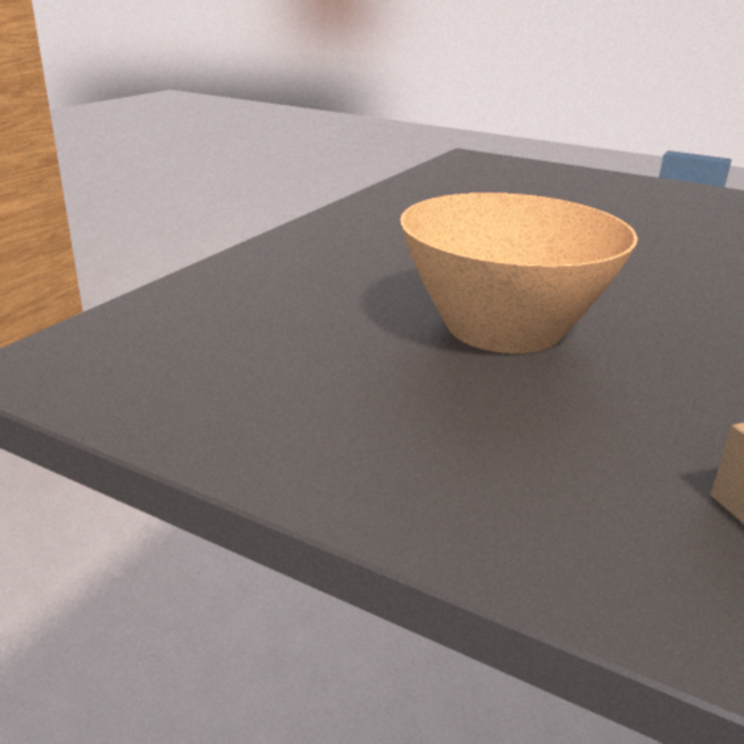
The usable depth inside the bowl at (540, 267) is 3 inches.
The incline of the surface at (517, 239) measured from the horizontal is 64 deg.
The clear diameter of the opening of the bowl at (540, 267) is 6 inches.
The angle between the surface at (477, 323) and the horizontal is 61 deg.
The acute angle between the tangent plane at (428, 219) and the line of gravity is 21 deg.
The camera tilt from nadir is 61 deg.
